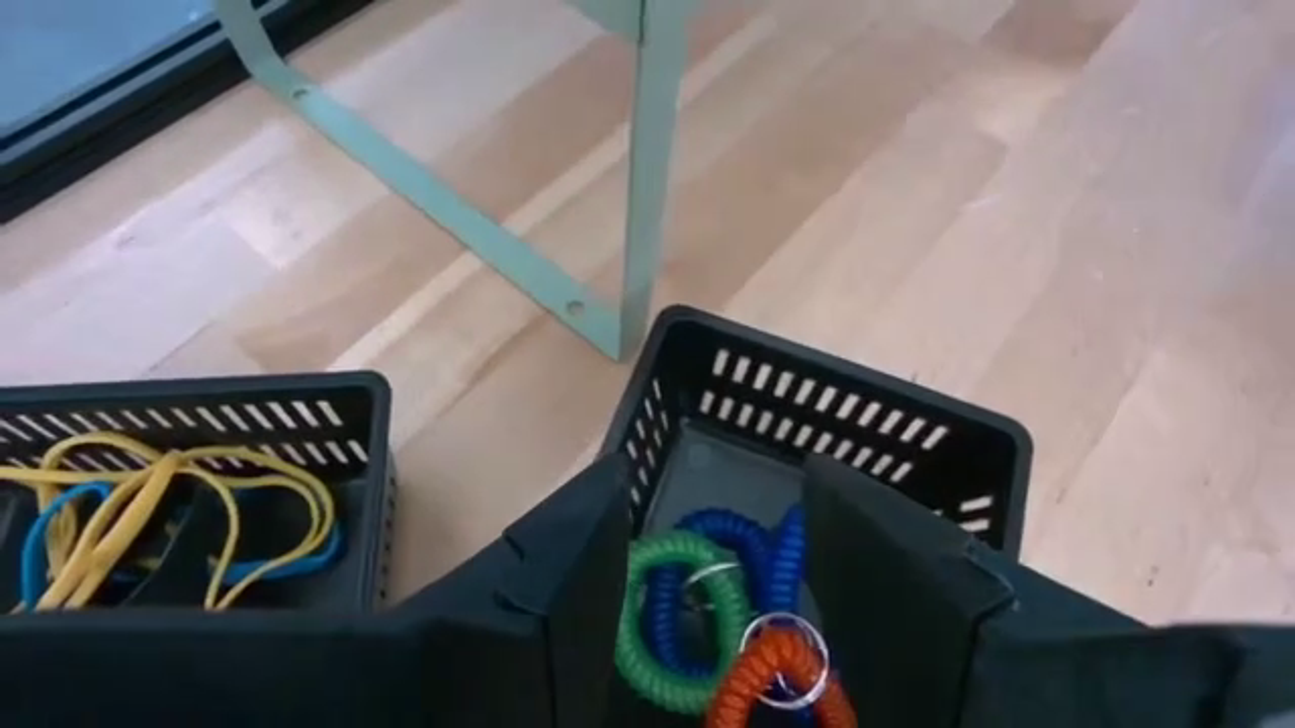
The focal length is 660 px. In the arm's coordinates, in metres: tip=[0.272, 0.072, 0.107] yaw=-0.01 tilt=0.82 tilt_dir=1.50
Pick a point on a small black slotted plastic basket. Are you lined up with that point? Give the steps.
Small black slotted plastic basket: at (308, 417)
Spot straight below the gripper: (666, 581)
Error right in the image ≈ -0.107 m
Error up in the image ≈ 0.042 m
Image right, in the arm's axes = (cos(yaw), sin(yaw)) = (cos(-0.01), sin(-0.01)) = (1.000, -0.010)
Image up, in the arm's axes = (-sin(yaw), cos(yaw)) = (0.010, 1.000)
Move = error right × image right + error up × image up = -0.107 × (1.000, -0.010) + 0.042 × (0.010, 1.000) = (-0.107, 0.043) m
Goal = tip + move = (0.272, 0.072) + (-0.107, 0.043) = (0.165, 0.115) m
Distance to move = √((-0.107)² + 0.043²) = 0.115 m
Lined up (within 0.02 m)? 0.115 ≥ 0.02, so no
